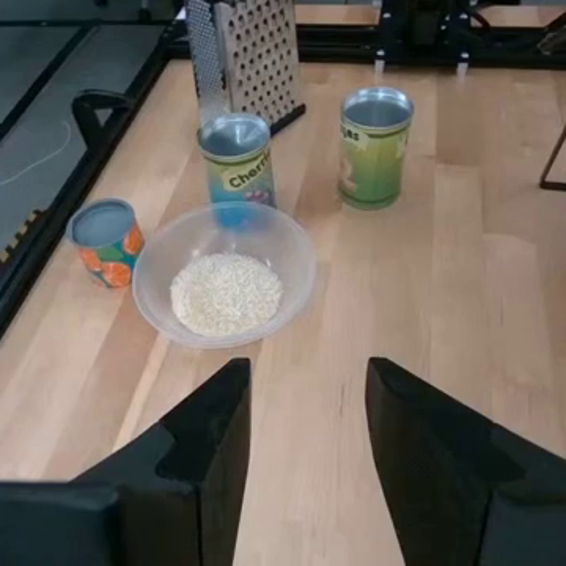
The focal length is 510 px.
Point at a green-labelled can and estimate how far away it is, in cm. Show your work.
Position in the image: (235, 134)
Edge pixels: (232, 113), (239, 199)
Span in pixels = √((239 - 232)² + (199 - 113)²) = 86 px
True span ≈ 8.1 cm
Depth = focal length · true span / span in pixels = 510 · 8.1 / 86 = 48.0 cm
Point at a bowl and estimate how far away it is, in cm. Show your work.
Position in the image: (246, 228)
Edge pixels: (137, 304), (311, 246)
Span in pixels = √((311 - 137)² + (304 - 246)²) = 183 px
True span ≈ 16.0 cm
Depth = focal length · true span / span in pixels = 510 · 16.0 / 183 = 44.6 cm
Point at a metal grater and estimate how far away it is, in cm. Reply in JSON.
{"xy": [242, 30], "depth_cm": 51.3}
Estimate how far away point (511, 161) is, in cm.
55.4
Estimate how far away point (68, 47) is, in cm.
262.1
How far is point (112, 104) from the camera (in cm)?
65.7
